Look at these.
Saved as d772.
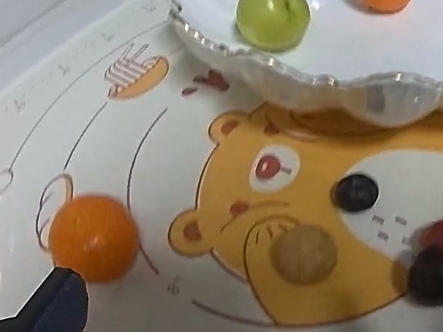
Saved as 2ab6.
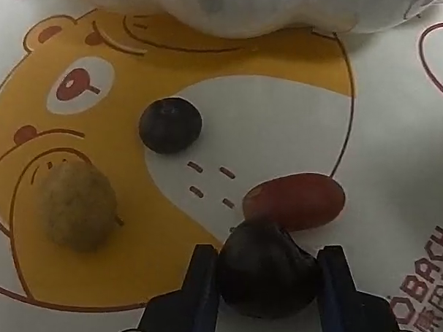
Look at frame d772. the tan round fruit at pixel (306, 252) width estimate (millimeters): 29
